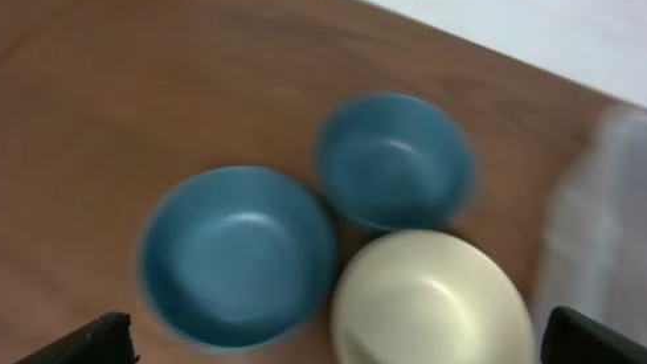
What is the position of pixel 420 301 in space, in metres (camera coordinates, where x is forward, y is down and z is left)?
(0.429, 0.119, -0.097)

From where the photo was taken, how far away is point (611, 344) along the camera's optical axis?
72 millimetres

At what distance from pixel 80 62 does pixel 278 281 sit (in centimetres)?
38.1

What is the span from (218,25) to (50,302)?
401 mm

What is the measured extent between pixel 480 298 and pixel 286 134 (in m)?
0.281

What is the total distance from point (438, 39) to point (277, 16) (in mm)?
239

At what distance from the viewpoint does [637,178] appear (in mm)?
525

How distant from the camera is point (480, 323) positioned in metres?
0.408

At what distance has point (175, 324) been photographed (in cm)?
35.2

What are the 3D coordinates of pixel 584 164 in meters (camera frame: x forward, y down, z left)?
(0.541, -0.022, -0.333)

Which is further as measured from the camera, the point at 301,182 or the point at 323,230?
the point at 301,182

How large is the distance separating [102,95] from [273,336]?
361 mm

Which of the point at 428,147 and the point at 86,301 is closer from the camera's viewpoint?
the point at 86,301

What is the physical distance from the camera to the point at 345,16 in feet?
2.084

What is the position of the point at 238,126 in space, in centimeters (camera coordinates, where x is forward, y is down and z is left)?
(51.9, -6.7, 10.2)

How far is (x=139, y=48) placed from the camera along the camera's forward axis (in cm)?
56.5

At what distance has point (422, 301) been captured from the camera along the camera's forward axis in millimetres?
429

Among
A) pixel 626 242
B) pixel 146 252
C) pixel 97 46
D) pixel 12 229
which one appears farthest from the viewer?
pixel 97 46

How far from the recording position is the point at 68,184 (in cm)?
45.9

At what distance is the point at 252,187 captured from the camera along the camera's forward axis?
1.428 ft

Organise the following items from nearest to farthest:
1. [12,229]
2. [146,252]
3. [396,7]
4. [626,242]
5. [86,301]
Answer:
[146,252]
[86,301]
[12,229]
[626,242]
[396,7]

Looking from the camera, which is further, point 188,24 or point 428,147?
point 188,24

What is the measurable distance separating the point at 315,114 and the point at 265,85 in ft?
0.256
